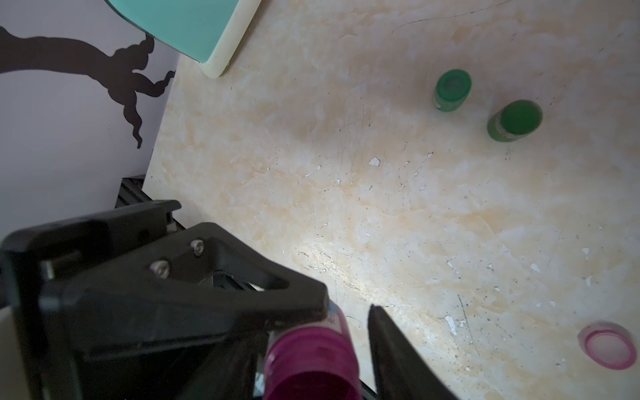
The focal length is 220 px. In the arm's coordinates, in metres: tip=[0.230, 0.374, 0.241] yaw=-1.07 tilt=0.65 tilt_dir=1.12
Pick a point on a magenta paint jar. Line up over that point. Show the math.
Magenta paint jar: pixel (318, 352)
Spot straight below the gripper: (313, 320)
Offset right in the picture ≈ 0.010 m
Offset up in the picture ≈ 0.000 m
Picture right, in the arm's axes = (cos(yaw), sin(yaw)) = (cos(-1.07), sin(-1.07)) = (0.480, -0.877)
Picture up, in the arm's axes = (-sin(yaw), cos(yaw)) = (0.877, 0.480)
Move = offset right · picture right + offset up · picture up = 0.010 · (0.480, -0.877) + 0.000 · (0.877, 0.480) = (0.005, -0.009) m
Goal = tip + move = (0.230, 0.374) + (0.005, -0.009) = (0.235, 0.365) m
Distance to move = √(0.005² + (-0.009)²) = 0.010 m
Lined up to begin with (within 0.02 m)? 0.010 < 0.02, so yes
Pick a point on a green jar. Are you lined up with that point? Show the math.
Green jar: pixel (516, 120)
Spot straight below the gripper: (313, 320)
Offset right in the picture ≈ 0.133 m
Offset up in the picture ≈ 0.124 m
Picture right, in the arm's axes = (cos(yaw), sin(yaw)) = (cos(-1.07), sin(-1.07)) = (0.480, -0.877)
Picture up, in the arm's axes = (-sin(yaw), cos(yaw)) = (0.877, 0.480)
Move = offset right · picture right + offset up · picture up = 0.133 · (0.480, -0.877) + 0.124 · (0.877, 0.480) = (0.173, -0.057) m
Goal = tip + move = (0.230, 0.374) + (0.173, -0.057) = (0.403, 0.317) m
Distance to move = √(0.173² + (-0.057)²) = 0.182 m
Lined up (within 0.02 m)? 0.182 ≥ 0.02, so no
